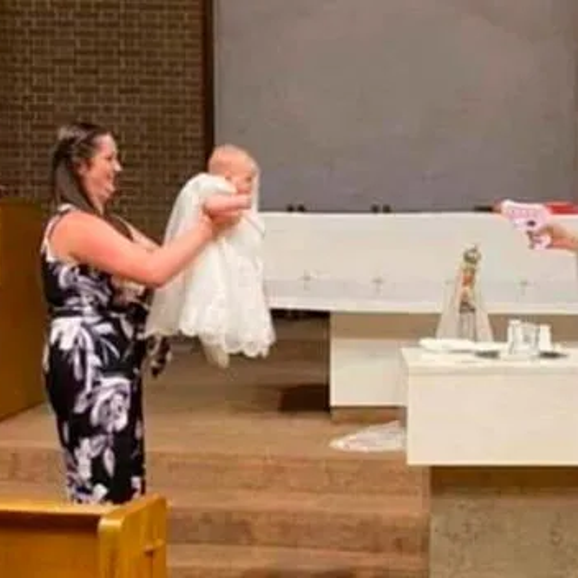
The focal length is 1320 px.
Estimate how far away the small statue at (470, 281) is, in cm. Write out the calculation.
Endpoints: (472, 244), (465, 310)
Actual size ~ 20.8 cm
Apparent size = sqrt((472 - 465)**2 + (310 - 244)**2) = 66 px
Distance = focal length * actual size / apparent size = 1320 * 20.8 / 66 = 416.0 cm
